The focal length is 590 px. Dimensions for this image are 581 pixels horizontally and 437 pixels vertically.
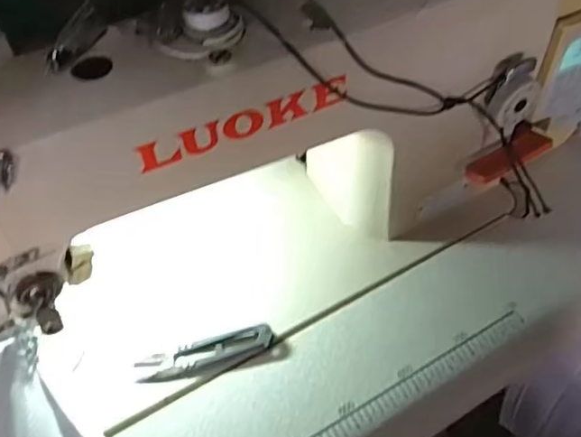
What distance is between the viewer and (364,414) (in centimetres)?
41.6

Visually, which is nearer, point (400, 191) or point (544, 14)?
point (544, 14)

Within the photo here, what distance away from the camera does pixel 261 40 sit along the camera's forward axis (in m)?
0.319

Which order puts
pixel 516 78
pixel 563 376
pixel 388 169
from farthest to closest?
pixel 563 376 > pixel 388 169 > pixel 516 78

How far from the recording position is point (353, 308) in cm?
46.5

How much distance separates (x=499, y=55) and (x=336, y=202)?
0.195 m

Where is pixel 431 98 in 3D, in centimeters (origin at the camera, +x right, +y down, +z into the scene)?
(9.5, -8.1, 39.2)

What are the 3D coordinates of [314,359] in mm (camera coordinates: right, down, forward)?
(18, 104, 442)

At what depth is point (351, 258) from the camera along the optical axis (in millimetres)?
515

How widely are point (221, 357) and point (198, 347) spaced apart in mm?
20

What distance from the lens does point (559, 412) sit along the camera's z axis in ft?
2.150

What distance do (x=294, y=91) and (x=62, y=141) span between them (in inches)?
4.92

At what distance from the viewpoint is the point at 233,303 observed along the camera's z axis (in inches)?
20.24

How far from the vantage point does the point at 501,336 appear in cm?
44.7

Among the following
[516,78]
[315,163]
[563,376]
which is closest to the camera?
[516,78]

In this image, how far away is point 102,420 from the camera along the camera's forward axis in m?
0.421

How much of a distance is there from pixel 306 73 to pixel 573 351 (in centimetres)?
48.2

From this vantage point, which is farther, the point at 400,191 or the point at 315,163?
the point at 315,163

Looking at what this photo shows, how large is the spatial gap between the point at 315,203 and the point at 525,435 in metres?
0.432

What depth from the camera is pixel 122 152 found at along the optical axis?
0.317 metres

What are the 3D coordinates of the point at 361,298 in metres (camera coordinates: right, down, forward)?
(0.057, 0.063, 0.470)

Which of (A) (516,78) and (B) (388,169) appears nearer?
(A) (516,78)

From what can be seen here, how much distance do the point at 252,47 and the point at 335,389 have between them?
0.246 meters
